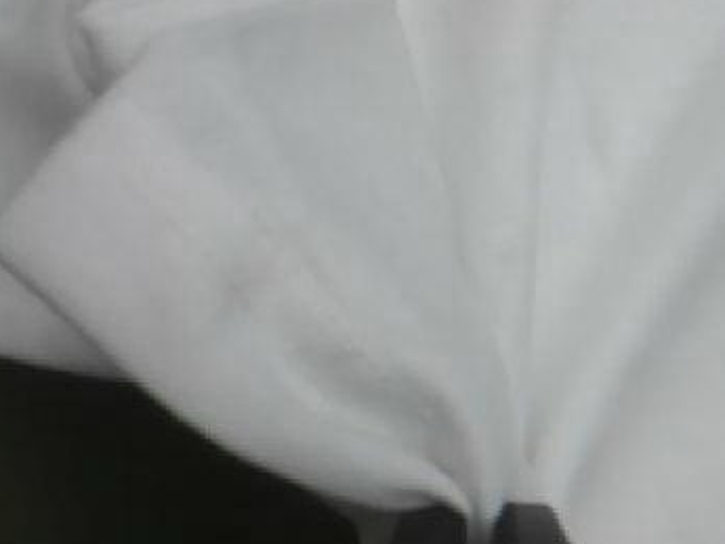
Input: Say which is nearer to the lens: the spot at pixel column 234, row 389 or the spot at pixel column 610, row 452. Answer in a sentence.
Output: In this photo, of the spot at pixel column 234, row 389 and the spot at pixel column 610, row 452, the one closer to the camera is the spot at pixel column 234, row 389.
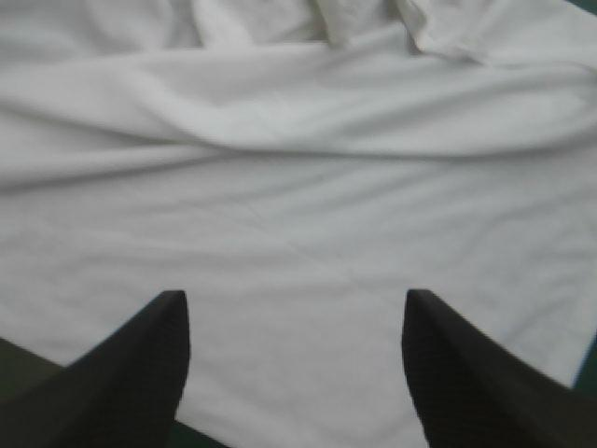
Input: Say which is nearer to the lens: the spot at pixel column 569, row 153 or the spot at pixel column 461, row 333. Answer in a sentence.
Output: In this photo, of the spot at pixel column 569, row 153 and the spot at pixel column 461, row 333, the one closer to the camera is the spot at pixel column 461, row 333.
